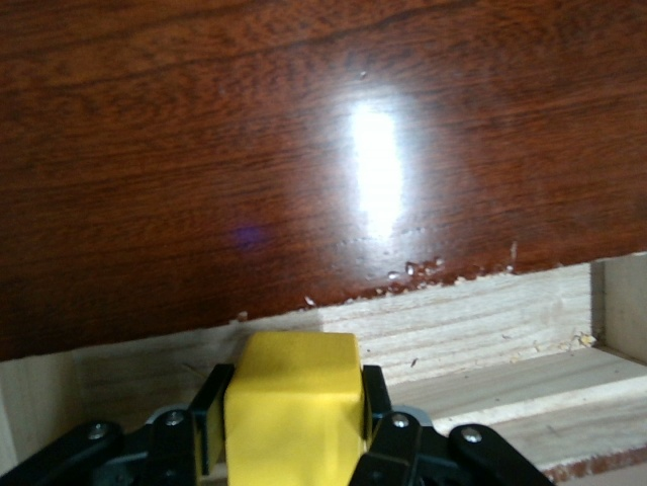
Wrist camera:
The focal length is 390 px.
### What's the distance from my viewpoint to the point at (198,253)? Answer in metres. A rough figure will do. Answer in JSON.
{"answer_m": 0.11}

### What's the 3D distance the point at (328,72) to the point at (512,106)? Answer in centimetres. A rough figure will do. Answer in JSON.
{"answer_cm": 6}

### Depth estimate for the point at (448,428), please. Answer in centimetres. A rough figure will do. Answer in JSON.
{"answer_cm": 18}

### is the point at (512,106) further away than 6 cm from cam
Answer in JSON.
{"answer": true}

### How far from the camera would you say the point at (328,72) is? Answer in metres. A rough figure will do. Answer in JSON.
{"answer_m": 0.12}

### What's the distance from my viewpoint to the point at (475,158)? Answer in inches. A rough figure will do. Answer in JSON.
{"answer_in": 5}

